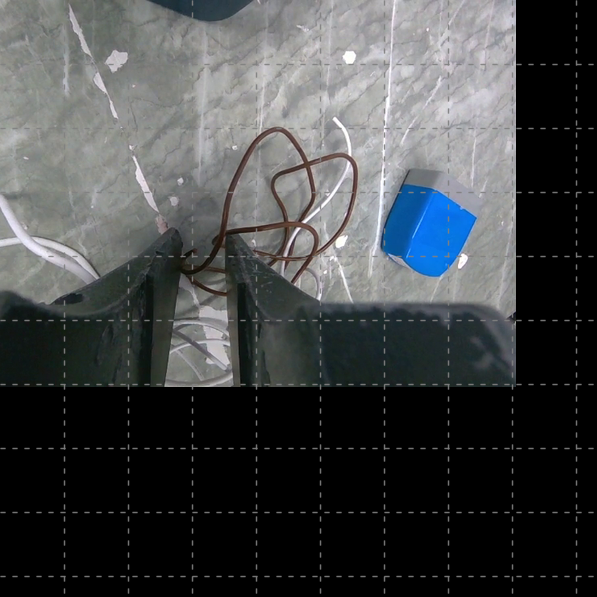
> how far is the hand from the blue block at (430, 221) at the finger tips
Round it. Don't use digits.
Twelve centimetres.
